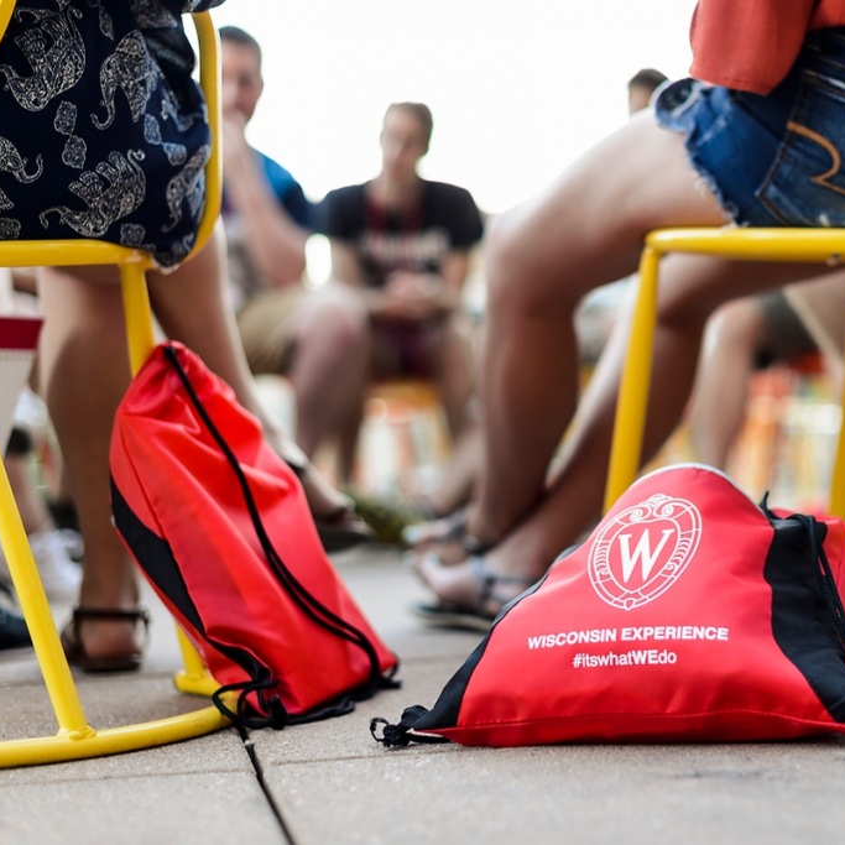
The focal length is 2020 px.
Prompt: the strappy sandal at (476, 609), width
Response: Just about 0.09 m.

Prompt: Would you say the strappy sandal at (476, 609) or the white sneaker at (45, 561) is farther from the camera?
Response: The white sneaker, it's more distant.

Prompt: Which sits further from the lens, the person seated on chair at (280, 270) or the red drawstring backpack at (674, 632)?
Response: the person seated on chair

